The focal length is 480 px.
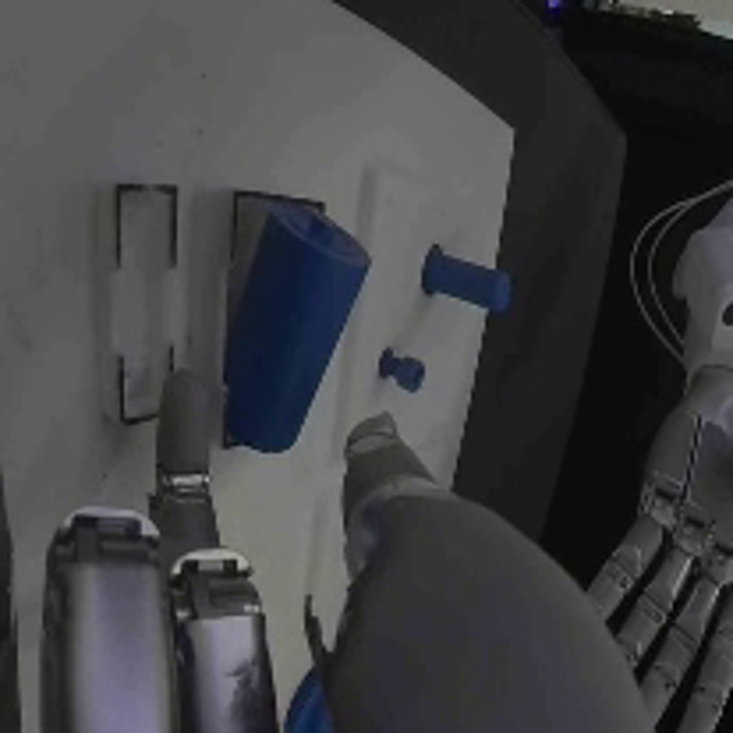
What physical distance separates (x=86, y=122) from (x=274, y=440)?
3.91 inches

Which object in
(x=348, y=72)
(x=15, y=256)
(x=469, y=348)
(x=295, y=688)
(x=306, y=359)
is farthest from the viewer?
(x=469, y=348)

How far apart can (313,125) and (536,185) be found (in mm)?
256

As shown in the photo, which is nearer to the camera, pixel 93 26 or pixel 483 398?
pixel 93 26

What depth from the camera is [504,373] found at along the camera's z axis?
39.9cm

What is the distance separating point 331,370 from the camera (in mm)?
219

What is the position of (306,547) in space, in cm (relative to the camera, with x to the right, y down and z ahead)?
(-3.0, 7.4, 23.4)

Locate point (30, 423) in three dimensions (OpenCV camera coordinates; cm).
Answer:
(-9.3, 0.9, 11.1)

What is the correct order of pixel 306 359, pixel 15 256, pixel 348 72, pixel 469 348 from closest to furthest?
pixel 15 256 → pixel 306 359 → pixel 348 72 → pixel 469 348

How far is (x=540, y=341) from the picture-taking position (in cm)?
45.3

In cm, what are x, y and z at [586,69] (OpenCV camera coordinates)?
(68.5, -74.8, 134.6)

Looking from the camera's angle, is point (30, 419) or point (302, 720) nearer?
point (30, 419)

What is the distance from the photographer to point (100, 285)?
0.122 metres

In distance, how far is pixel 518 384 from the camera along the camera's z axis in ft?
1.414

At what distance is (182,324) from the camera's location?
0.146 meters

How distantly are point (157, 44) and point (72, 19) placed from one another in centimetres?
2.7

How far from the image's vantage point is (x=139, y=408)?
0.140 meters

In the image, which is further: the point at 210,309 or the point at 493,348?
the point at 493,348

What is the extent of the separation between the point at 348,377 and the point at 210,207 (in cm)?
10.2

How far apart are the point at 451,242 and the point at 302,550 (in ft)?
0.535

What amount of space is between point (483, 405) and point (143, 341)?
0.293 metres

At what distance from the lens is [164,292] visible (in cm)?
13.9

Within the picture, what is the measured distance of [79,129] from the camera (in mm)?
111
